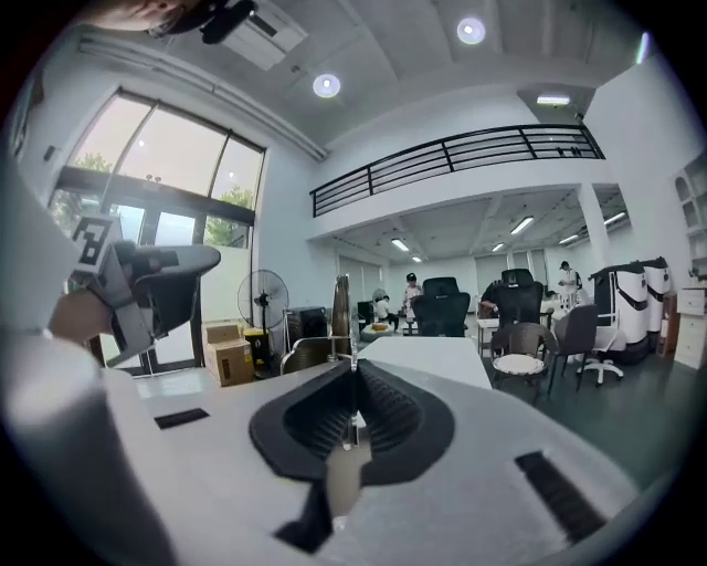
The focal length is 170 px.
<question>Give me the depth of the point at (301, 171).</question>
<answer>361.9 cm from the camera.</answer>
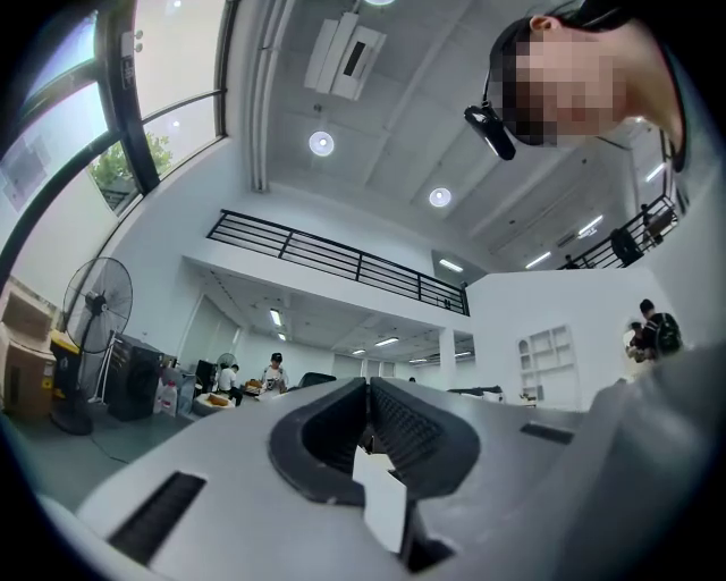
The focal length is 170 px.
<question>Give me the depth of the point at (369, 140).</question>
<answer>338.9 cm from the camera.</answer>
